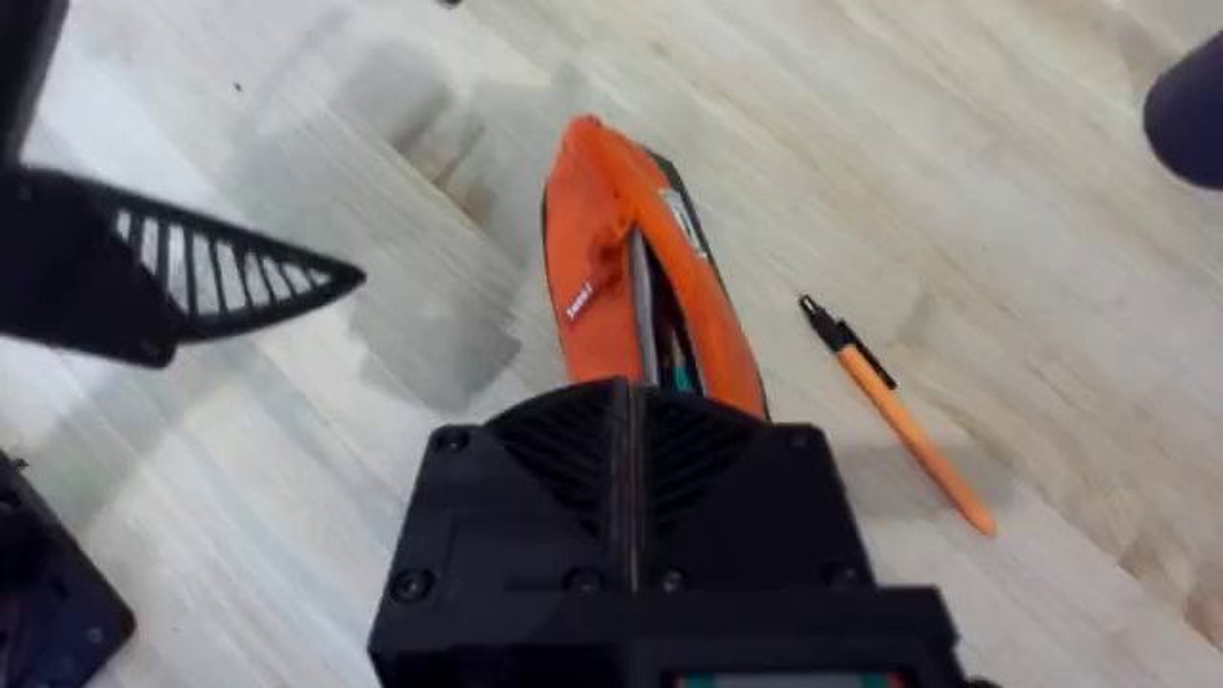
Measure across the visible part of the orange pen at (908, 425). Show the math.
Actual size ≈ 14.6 cm
Endpoints: (807, 296), (992, 532)
Apparent size = √((992 − 807)² + (532 − 296)²) = 300 px
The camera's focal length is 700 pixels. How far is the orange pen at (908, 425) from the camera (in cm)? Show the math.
Distance from the camera = focal length × actual size / apparent size = 700 × 14.6 / 300 = 34.1 cm
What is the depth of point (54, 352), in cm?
41.8
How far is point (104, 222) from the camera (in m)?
0.17
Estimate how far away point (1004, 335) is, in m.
0.36
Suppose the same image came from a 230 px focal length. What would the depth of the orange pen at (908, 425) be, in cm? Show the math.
Distance from the camera = focal length × actual size / apparent size = 230 × 14.6 / 300 = 11.2 cm
